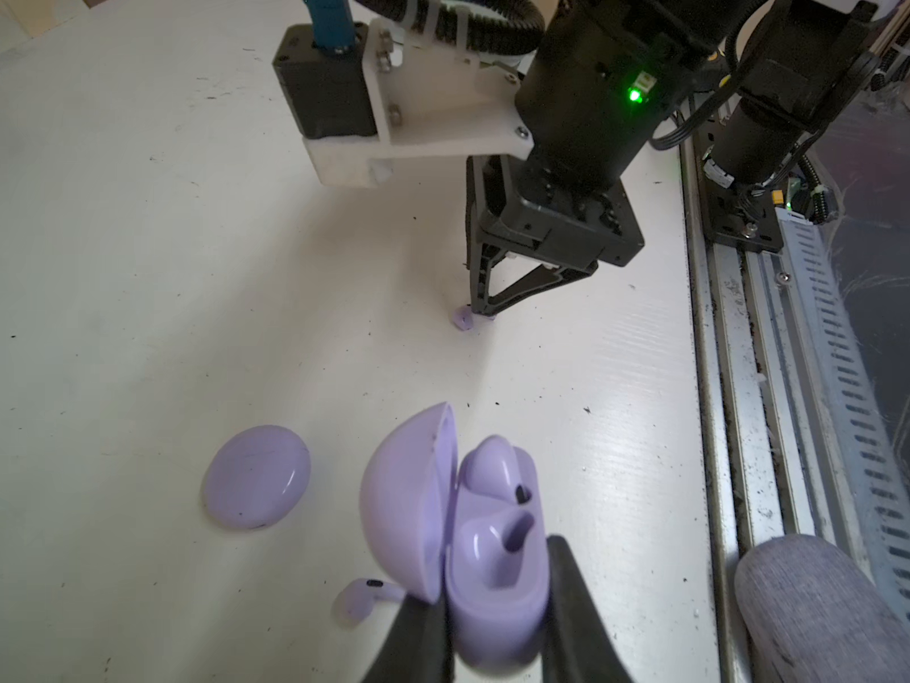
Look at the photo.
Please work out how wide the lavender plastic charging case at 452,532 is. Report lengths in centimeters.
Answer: 4.5
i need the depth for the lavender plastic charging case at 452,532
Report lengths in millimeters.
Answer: 78
